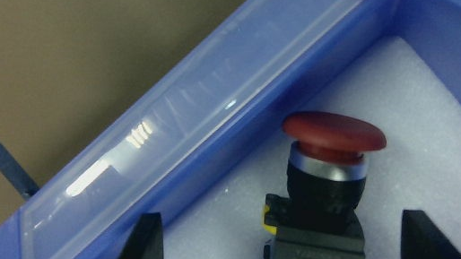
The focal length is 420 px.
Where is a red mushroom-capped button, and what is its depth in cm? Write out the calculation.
Position in the image: (332, 138)
Edge pixels: (283, 128), (382, 148)
Apparent size = √((382 − 283)² + (148 − 128)²) = 101 px
Actual size ≈ 3.6 cm
Depth = focal length × actual size ÷ apparent size = 420 × 3.6 ÷ 101 = 15.0 cm
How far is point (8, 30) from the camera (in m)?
0.207
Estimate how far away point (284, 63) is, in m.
0.139
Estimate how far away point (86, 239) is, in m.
0.145
